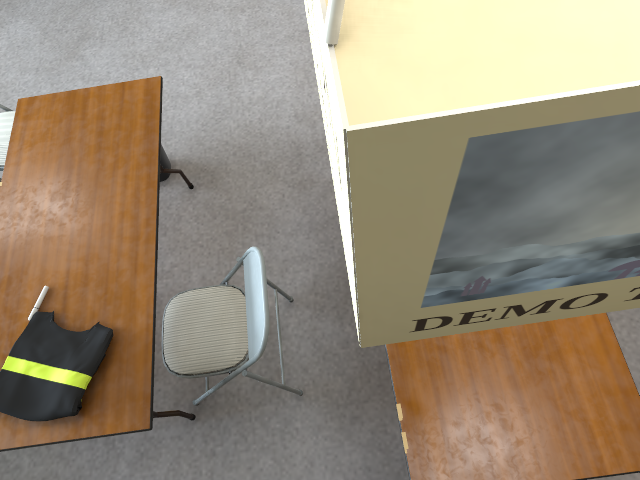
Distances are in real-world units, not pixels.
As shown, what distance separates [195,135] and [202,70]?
0.549 m

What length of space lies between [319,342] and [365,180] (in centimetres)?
232.4

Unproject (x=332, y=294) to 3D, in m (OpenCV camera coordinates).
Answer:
(0.064, 0.281, 2.555)

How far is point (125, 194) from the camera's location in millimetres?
2046

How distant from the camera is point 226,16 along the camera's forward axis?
356.7cm

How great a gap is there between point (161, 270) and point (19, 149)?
0.892m

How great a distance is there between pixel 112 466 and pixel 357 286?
244.3 cm

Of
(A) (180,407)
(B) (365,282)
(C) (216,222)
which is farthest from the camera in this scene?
(C) (216,222)

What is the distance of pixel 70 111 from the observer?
2281mm

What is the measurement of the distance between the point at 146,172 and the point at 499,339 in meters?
1.526

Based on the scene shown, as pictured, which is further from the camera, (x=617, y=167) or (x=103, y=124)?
(x=103, y=124)

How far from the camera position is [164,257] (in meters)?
2.740

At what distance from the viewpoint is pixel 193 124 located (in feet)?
10.320

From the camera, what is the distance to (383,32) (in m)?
0.178

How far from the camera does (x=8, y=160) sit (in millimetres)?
2184

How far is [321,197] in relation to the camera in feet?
9.252

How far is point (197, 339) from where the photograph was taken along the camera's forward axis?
202.4cm

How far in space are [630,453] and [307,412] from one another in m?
1.301

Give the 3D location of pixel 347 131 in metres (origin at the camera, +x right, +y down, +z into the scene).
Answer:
(0.009, -0.035, 0.160)

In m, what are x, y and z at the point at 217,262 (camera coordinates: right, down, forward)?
(-0.557, 0.122, 2.696)

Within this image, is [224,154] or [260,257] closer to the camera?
[260,257]

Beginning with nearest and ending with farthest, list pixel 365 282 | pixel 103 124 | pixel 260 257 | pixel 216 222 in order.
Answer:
pixel 365 282
pixel 260 257
pixel 103 124
pixel 216 222

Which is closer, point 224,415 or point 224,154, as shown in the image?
point 224,415
